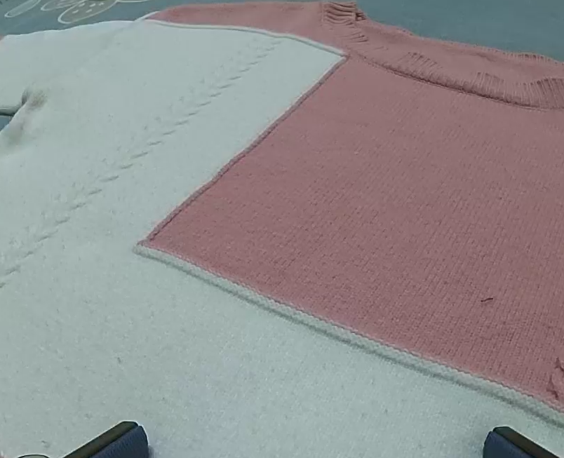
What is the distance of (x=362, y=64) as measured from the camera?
31.7cm

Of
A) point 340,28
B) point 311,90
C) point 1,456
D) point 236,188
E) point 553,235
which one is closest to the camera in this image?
point 1,456

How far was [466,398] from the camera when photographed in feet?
0.48

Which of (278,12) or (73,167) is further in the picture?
(278,12)

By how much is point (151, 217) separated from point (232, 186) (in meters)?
0.04

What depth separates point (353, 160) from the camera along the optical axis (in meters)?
0.24

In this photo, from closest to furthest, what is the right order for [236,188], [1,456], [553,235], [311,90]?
[1,456] → [553,235] → [236,188] → [311,90]

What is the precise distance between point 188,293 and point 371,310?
6.6 centimetres

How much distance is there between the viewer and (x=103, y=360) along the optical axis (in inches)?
6.57

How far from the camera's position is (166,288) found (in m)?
0.19

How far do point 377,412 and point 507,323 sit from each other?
58 millimetres

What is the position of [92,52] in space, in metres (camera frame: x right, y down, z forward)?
(-0.136, -0.131, 0.347)

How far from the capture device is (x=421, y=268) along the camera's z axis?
0.613ft

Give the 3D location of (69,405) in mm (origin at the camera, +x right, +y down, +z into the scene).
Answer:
(-71, 55, 154)

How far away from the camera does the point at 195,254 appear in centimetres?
20.2

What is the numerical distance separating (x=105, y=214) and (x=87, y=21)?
331mm

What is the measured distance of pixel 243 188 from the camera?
23.0cm

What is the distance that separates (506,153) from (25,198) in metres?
0.24

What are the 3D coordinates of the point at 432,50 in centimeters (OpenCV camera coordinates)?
(10.1, -12.6, 33.6)

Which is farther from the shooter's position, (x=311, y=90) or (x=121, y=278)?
(x=311, y=90)

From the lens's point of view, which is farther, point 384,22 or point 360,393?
point 384,22

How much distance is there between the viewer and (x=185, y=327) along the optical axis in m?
0.17

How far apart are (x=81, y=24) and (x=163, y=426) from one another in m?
0.43
